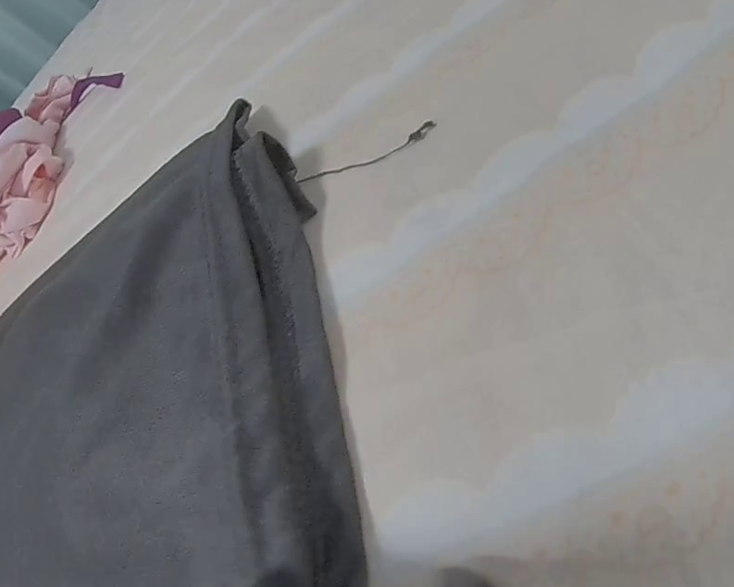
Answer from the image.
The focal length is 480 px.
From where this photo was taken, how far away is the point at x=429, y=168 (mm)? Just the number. 147
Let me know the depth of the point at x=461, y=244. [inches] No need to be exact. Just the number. 5
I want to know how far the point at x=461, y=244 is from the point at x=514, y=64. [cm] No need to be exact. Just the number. 7
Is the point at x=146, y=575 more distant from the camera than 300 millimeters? No.
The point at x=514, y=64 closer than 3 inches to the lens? No.
